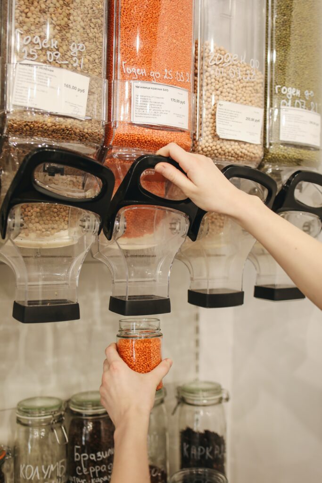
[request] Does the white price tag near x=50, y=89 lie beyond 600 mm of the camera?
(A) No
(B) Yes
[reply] (B) Yes
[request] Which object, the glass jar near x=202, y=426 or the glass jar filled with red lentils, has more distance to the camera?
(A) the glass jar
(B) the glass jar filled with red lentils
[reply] (A) the glass jar
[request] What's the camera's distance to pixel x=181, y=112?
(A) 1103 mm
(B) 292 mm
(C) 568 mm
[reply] (A) 1103 mm
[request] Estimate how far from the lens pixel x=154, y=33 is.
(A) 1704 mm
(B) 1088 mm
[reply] (B) 1088 mm
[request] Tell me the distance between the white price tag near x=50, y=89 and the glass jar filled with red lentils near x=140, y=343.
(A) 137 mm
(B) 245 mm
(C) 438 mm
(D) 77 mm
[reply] (C) 438 mm
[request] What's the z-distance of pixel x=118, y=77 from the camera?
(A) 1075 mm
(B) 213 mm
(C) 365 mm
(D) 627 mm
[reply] (A) 1075 mm
